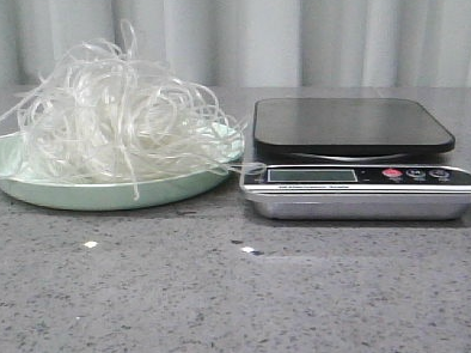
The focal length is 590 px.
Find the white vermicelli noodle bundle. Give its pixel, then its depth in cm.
(159, 121), 34.9 cm
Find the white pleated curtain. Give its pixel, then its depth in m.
(269, 25), 0.743 m
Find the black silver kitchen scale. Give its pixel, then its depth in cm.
(372, 158), 38.5 cm
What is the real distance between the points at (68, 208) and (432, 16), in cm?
62.0
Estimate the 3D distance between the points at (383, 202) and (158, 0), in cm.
57.0
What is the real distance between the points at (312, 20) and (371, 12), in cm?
9.8
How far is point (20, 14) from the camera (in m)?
0.797
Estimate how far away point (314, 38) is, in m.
0.814
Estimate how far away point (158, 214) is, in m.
0.365
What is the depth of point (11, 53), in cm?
78.1
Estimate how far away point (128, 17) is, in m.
0.797
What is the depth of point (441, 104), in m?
0.829
